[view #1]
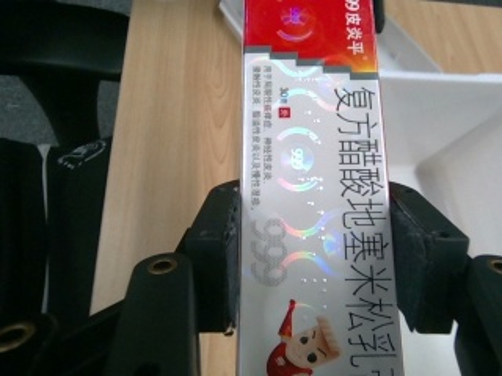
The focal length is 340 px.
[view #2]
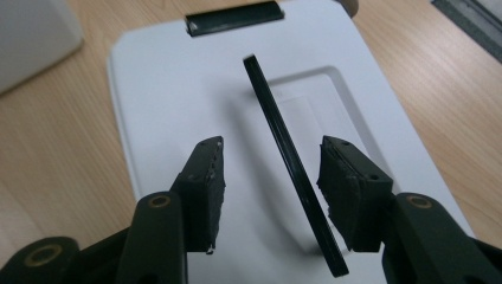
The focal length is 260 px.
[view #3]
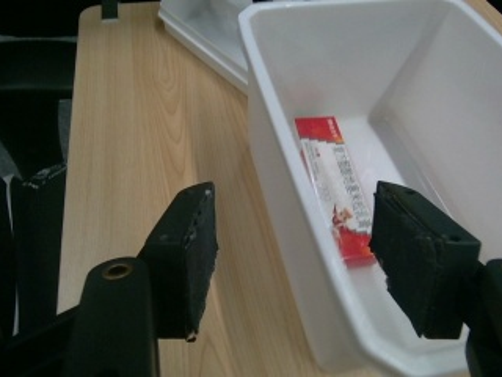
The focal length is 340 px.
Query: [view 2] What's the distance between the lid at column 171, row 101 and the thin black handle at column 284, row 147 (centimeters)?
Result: 7.8 cm
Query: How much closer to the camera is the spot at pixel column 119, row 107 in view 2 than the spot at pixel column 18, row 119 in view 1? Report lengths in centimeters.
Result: 92.3 cm
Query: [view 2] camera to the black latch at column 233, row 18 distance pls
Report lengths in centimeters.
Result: 18.0 cm
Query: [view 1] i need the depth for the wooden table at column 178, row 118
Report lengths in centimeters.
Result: 34.5 cm
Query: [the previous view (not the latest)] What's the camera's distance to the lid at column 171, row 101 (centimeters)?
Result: 15.5 cm
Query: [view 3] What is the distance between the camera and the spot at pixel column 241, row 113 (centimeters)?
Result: 35.8 cm
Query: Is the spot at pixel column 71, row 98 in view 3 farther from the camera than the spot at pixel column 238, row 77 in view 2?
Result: Yes
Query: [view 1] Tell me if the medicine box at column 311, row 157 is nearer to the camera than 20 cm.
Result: Yes
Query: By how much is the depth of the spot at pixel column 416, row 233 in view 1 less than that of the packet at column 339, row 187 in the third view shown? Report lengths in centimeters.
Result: 20.3 cm
